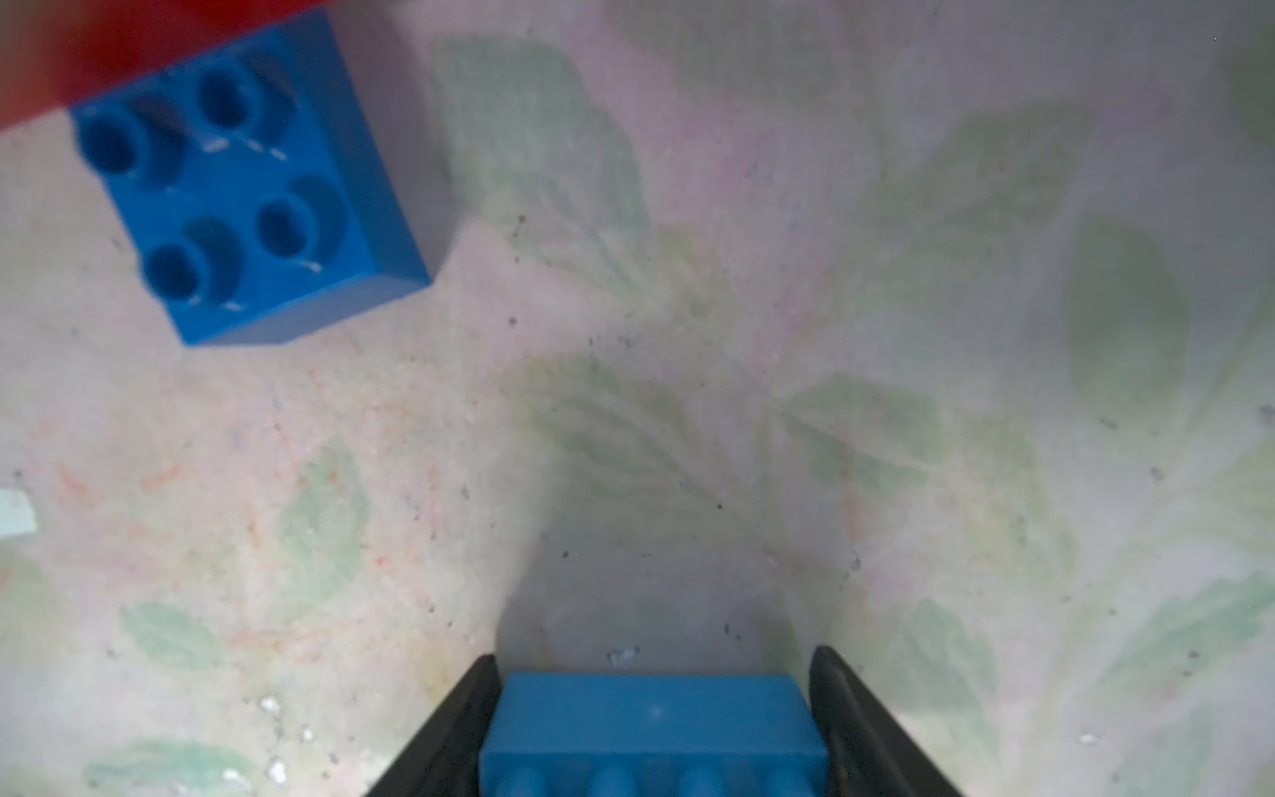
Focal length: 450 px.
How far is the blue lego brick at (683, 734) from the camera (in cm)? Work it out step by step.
Real size ≈ 6.1 cm
Opposite edges: (487, 734), (819, 734)
Size in pixels = 819 - 487 = 332 px
Distance from the camera = focal length × real size / size in pixels = 450 × 6.1 / 332 = 8.3 cm
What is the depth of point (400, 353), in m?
0.086
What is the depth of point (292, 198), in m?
0.061
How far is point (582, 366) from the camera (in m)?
0.088
